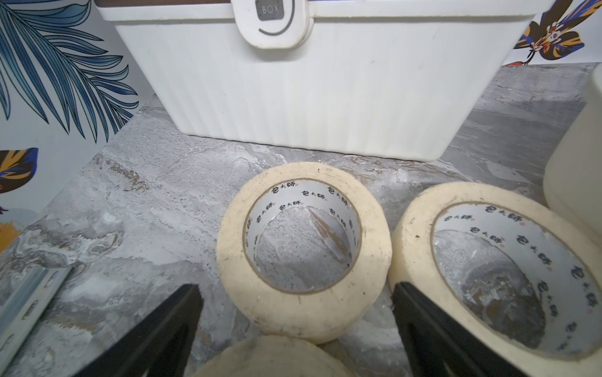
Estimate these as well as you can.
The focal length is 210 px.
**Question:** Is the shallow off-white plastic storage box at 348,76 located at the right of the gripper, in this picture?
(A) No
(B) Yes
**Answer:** B

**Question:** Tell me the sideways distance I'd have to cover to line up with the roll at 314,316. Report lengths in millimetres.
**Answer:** 9 mm right

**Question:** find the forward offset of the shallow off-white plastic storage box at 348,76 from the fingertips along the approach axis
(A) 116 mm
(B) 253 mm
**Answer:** A

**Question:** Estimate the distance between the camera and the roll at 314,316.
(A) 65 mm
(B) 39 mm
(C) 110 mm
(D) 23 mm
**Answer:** C

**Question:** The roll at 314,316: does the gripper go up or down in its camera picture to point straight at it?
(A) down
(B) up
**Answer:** A

